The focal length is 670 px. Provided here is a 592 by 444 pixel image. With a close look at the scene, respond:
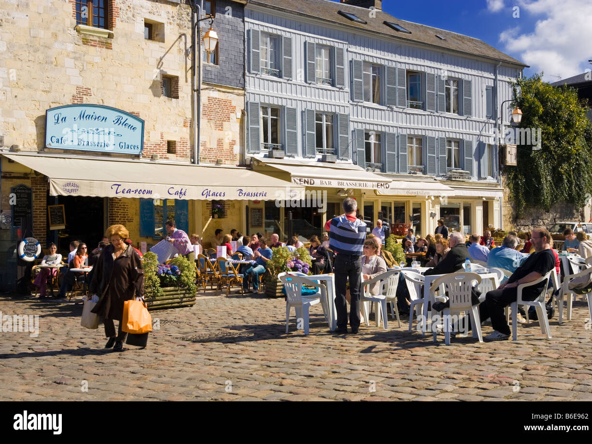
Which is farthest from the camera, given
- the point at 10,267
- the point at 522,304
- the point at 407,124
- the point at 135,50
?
the point at 407,124

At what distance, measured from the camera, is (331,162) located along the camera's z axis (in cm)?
2301

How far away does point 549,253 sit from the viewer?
7775mm

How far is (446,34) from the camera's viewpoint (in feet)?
97.4

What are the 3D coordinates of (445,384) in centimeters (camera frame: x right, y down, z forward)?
(127, 138, 572)

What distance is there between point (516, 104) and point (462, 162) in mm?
4174

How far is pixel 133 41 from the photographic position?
59.0 feet

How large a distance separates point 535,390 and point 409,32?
2297 centimetres

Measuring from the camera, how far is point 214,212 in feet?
65.0

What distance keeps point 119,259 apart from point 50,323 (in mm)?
3053

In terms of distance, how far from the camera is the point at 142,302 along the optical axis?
776 cm

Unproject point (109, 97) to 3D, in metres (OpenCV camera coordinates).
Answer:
(-4.80, -3.20, 17.41)

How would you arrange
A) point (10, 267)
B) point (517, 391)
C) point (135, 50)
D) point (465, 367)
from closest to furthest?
1. point (517, 391)
2. point (465, 367)
3. point (10, 267)
4. point (135, 50)

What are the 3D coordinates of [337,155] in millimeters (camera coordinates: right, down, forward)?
(1419, -2286, 23224)

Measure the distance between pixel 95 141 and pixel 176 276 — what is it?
6.94 metres

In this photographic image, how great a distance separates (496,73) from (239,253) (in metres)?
18.9

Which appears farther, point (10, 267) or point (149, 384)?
point (10, 267)

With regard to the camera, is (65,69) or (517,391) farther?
(65,69)

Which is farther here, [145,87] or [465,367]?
[145,87]

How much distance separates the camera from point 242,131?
20528mm

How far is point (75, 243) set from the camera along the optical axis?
13980 mm

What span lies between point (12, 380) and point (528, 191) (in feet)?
89.1
